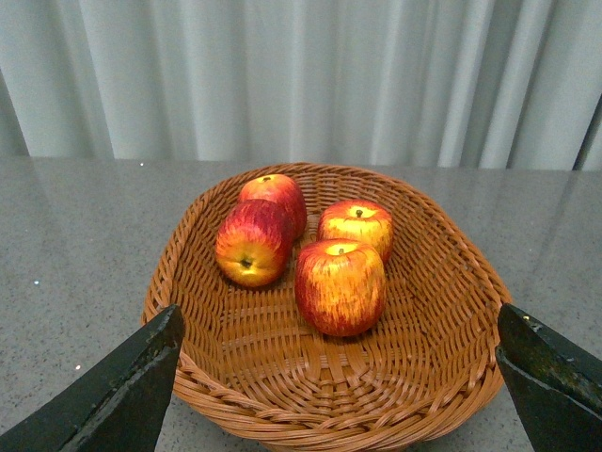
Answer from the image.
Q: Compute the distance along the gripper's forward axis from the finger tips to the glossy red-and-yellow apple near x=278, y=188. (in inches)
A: 10.2
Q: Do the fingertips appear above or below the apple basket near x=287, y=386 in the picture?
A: above
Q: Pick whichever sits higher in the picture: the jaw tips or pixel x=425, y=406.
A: the jaw tips
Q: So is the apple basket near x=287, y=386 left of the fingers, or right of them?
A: left
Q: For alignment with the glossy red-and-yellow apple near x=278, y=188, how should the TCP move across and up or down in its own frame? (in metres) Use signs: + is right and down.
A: (-0.030, 0.077)
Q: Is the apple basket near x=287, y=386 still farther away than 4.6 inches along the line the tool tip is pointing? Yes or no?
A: no
